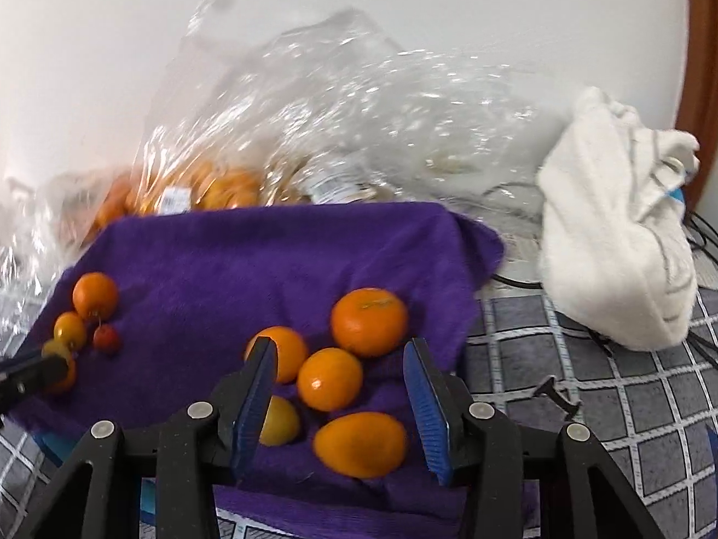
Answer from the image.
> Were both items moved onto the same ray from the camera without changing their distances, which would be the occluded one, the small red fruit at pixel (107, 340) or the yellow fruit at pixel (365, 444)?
the small red fruit
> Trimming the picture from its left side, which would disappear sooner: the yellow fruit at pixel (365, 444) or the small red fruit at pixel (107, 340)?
the small red fruit
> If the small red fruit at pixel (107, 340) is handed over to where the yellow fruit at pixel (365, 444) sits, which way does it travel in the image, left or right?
right
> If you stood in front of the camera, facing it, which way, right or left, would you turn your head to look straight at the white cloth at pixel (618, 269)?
left
